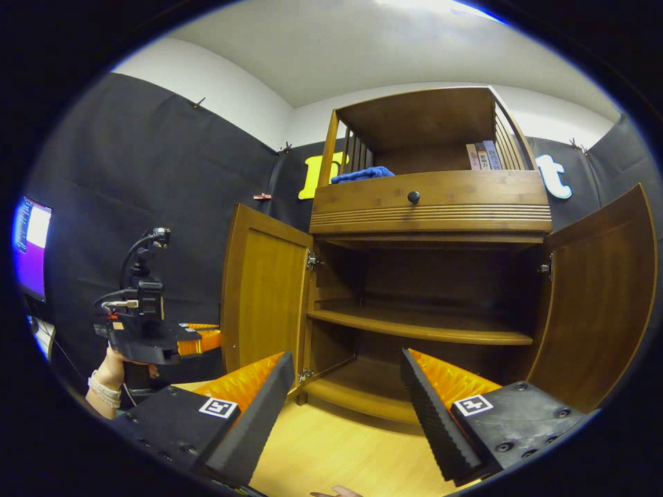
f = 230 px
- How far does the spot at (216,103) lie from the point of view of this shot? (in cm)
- Somewhere near 123.6 cm.
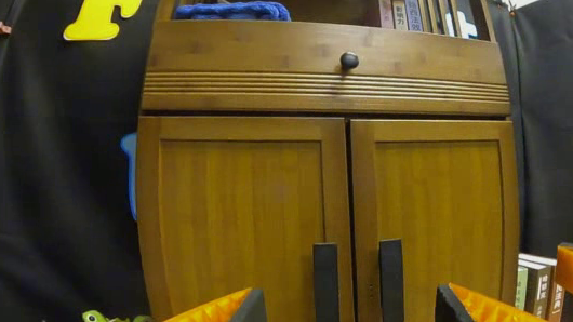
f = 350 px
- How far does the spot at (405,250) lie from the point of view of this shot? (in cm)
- Somewhere near 45.3 cm.
